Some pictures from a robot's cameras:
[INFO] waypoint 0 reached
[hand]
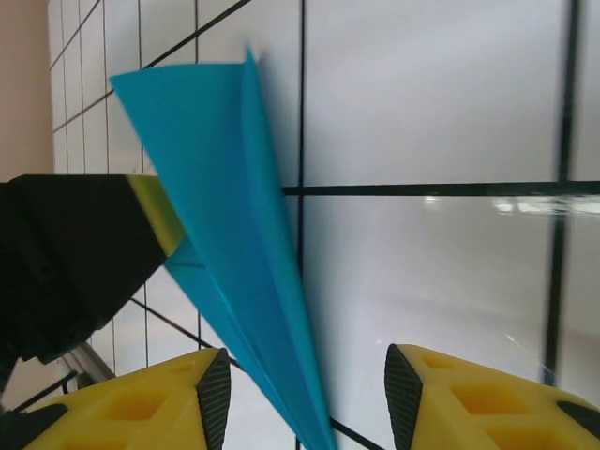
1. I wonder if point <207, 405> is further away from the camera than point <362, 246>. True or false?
False
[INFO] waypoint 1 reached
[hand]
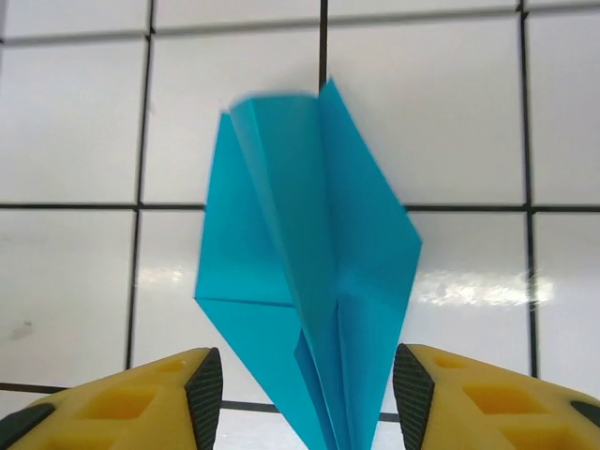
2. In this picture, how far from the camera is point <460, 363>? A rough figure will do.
Measured from the camera, point <460, 363> is 78 mm away.
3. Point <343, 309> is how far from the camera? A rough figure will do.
The photo places point <343, 309> at a depth of 171 mm.
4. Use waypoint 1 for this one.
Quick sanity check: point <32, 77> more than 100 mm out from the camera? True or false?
True
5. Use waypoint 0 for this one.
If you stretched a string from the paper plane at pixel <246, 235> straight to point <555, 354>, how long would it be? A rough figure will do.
Measured in 3D, the distance from the paper plane at pixel <246, 235> to point <555, 354> is 112 mm.
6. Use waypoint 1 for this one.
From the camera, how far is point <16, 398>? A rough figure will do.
Point <16, 398> sits 201 mm from the camera.
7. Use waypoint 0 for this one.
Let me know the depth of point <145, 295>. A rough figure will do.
Measured from the camera, point <145, 295> is 322 mm away.
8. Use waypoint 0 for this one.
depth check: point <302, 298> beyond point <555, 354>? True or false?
True
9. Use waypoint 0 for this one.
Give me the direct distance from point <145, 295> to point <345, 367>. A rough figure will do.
The distance from point <145, 295> to point <345, 367> is 228 mm.
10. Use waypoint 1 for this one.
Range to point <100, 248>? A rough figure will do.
Looking through the camera, point <100, 248> is about 202 mm away.
